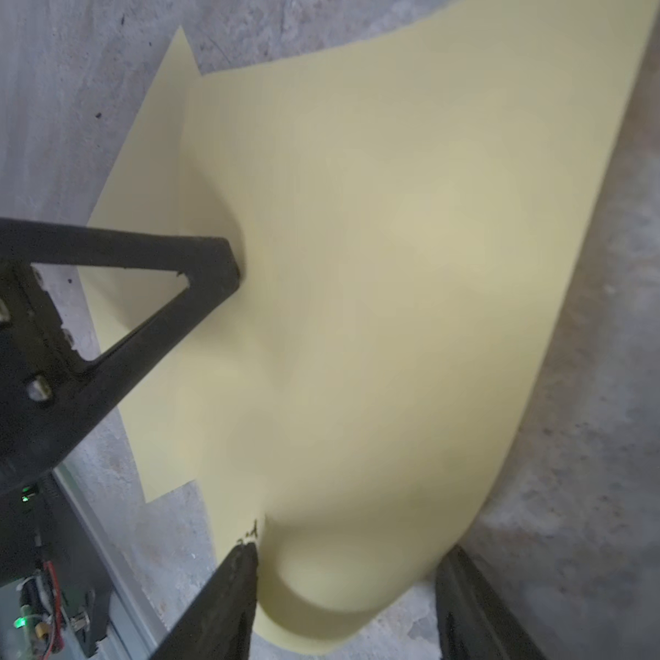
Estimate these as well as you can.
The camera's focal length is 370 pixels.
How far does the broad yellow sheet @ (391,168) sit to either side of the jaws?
right by 0.4 in
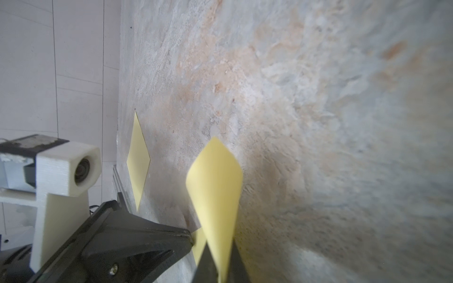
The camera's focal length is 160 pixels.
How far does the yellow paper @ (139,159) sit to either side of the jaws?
left by 6.6 in
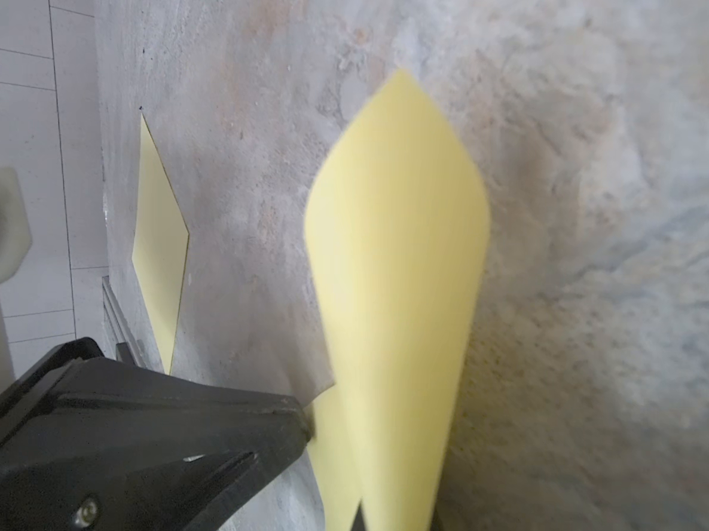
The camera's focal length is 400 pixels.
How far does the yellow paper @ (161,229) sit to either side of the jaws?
left by 6.9 in
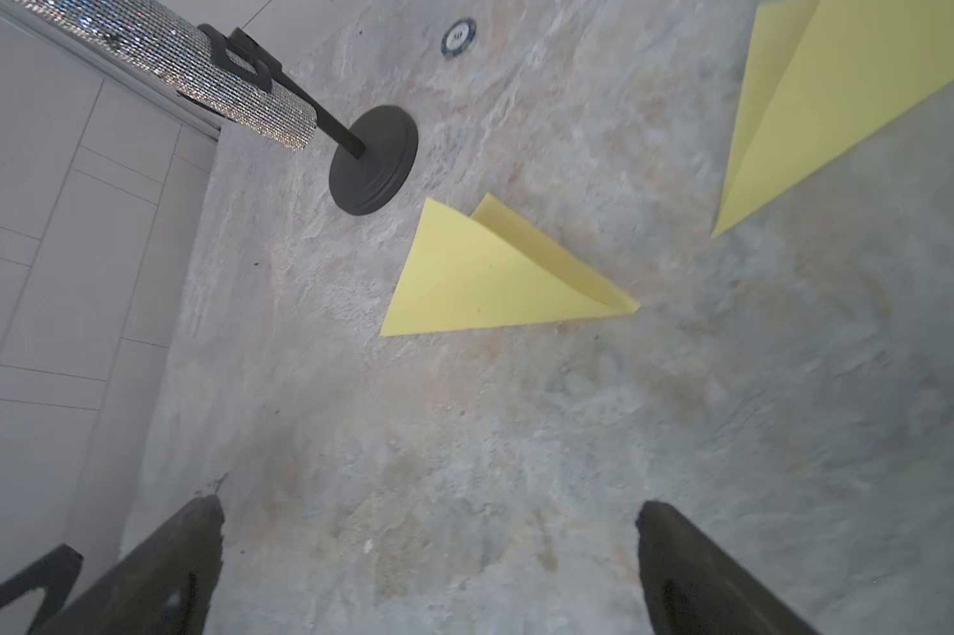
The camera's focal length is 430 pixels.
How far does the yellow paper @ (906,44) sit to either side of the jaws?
right by 8.8 in
